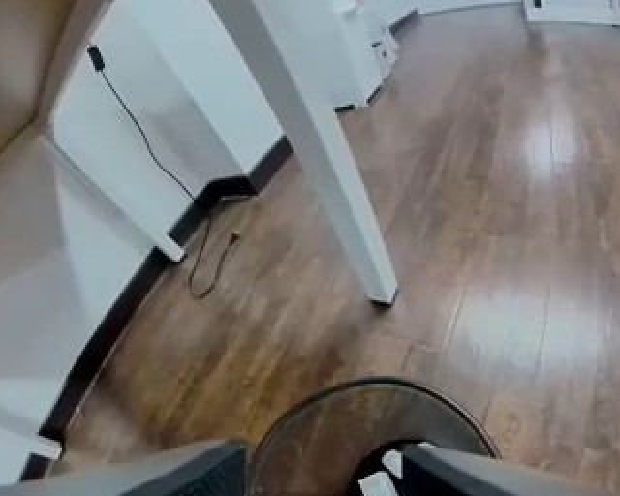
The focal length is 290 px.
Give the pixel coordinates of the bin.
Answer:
(369, 384)

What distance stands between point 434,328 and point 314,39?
1.40 meters

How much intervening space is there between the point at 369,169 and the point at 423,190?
0.818ft

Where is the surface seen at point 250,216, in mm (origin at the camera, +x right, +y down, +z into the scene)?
(-226, -125, 1128)

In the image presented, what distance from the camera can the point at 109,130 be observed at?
0.97m

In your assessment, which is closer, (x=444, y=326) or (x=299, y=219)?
(x=444, y=326)

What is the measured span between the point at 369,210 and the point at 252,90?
0.95 meters

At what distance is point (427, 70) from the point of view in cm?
151.3

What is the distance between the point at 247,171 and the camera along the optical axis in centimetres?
117.0

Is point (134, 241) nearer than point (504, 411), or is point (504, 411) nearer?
point (504, 411)

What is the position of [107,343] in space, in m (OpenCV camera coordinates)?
(-0.800, 0.343, 0.982)

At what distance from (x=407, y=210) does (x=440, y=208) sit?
8.9 cm

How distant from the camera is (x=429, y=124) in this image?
3.482 feet

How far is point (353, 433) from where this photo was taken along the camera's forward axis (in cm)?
44.5

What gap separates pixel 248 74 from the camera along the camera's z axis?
1.13m

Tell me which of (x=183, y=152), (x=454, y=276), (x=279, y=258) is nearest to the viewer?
(x=454, y=276)

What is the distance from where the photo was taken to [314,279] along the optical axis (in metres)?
0.75

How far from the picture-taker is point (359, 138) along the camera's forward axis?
3.925 feet
